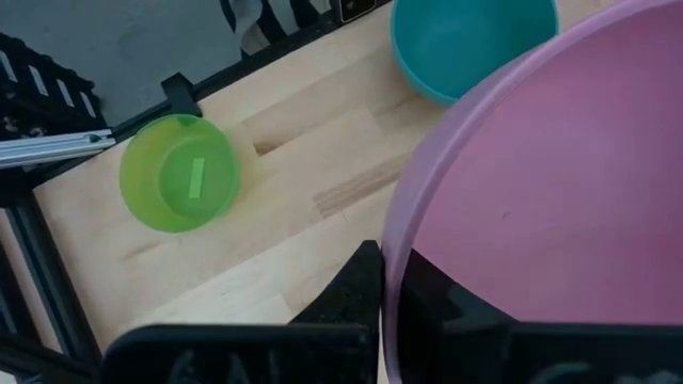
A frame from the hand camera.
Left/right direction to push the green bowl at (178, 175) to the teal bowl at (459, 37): right.
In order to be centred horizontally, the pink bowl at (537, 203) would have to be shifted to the left.
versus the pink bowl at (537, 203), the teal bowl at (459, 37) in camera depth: farther
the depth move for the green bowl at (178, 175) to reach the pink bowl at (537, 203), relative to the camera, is closer
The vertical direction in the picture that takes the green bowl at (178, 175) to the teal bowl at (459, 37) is up.
